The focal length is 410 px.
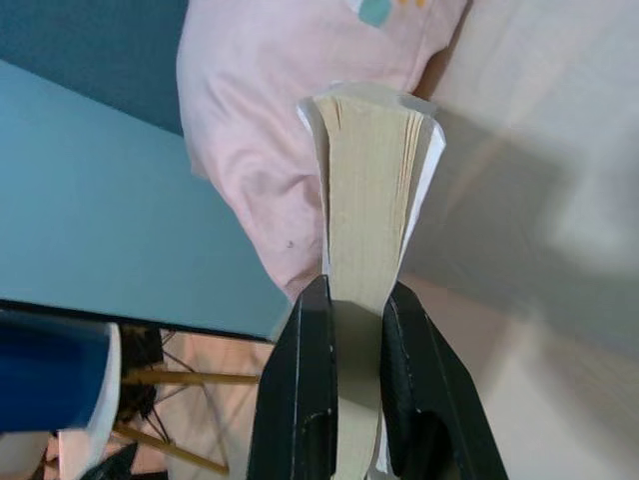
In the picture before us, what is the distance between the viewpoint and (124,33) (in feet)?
1.81

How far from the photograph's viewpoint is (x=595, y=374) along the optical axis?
10.82 inches

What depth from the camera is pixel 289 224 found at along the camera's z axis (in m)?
0.35

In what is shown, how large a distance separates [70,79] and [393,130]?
621 mm

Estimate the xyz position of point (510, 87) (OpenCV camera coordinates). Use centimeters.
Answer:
(16.2, -12.4, 34.0)

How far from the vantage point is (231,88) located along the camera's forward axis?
1.133ft

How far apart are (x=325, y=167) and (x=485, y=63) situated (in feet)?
1.10

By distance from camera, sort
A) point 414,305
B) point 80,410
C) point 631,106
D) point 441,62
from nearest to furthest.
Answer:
point 414,305, point 631,106, point 441,62, point 80,410

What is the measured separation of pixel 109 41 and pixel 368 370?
621 millimetres

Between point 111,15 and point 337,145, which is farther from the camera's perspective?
point 111,15

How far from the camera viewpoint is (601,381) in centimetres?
27.2

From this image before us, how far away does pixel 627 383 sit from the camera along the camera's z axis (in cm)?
26.1

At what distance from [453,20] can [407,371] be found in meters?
0.37

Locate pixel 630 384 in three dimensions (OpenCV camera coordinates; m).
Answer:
(0.201, 0.097, 0.260)

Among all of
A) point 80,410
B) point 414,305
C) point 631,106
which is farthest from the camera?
point 80,410

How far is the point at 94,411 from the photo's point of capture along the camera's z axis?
37.81 inches

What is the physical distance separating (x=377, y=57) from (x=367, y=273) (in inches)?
11.73

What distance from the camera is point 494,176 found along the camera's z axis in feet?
1.14

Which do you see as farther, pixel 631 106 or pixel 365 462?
pixel 631 106

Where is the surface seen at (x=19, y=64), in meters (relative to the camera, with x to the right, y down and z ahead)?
(-0.390, -0.221, 0.524)

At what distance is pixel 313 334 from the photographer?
3.01 inches

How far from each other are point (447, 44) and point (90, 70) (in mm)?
476

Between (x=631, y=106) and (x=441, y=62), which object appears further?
(x=441, y=62)
